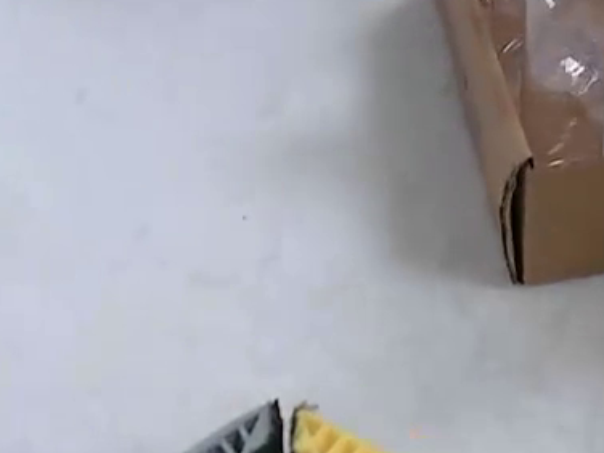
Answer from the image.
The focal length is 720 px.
Query: When you look at this photo, can you tell me which of the two, the spot at (315, 134) or the spot at (484, 206), is positioned farther away from the camera that took it?
Result: the spot at (315, 134)
Query: Can you tell me whether the spot at (47, 294) or the spot at (8, 156) is closer to the camera?
Result: the spot at (47, 294)
Query: Would you say the spot at (450, 444) is behind the spot at (201, 199), depth-wise, from the camera's view?
Result: no
Query: How far does the spot at (127, 211) lie from the point of view of this shot?
Result: 32 cm
Query: If you measured straight from the spot at (450, 444) to the spot at (484, 206) with a ruler, what would you get?
Result: 9 cm
